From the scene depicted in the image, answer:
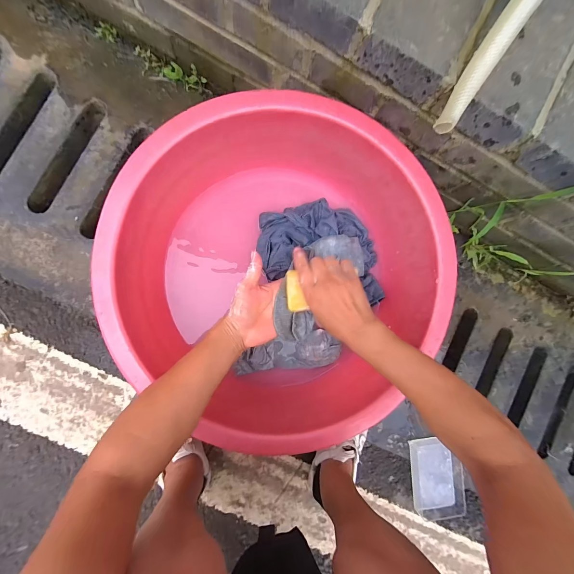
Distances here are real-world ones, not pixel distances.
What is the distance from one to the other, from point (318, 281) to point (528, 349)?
60.4 centimetres

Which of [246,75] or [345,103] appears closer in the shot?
[345,103]

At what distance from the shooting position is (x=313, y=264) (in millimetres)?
400

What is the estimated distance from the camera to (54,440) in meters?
0.500

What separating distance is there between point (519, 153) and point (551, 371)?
561mm

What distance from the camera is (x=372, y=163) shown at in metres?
0.461

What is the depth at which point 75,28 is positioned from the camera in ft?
1.719

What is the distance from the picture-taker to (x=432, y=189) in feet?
1.440

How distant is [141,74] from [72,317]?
1.608 ft

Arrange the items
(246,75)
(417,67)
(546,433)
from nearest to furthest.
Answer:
(417,67), (246,75), (546,433)

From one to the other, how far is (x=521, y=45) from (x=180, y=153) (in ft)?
1.500

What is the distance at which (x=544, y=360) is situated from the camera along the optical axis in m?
0.647

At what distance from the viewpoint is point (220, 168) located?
0.486 metres

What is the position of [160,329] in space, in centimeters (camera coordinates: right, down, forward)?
(-21.0, 7.0, 45.3)

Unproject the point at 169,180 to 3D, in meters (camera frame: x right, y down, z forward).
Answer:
(-0.186, -0.168, 0.433)

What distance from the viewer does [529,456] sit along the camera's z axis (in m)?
0.264

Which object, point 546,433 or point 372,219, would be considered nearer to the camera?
point 372,219

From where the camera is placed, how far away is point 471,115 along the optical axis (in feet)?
1.143

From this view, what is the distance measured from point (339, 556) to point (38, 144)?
0.803 m

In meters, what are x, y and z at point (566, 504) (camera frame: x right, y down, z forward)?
(0.245, 0.190, 0.240)

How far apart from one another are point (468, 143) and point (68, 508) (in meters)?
0.610

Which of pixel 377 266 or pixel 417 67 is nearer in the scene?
pixel 417 67

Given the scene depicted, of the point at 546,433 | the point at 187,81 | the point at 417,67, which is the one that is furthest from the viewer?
the point at 546,433
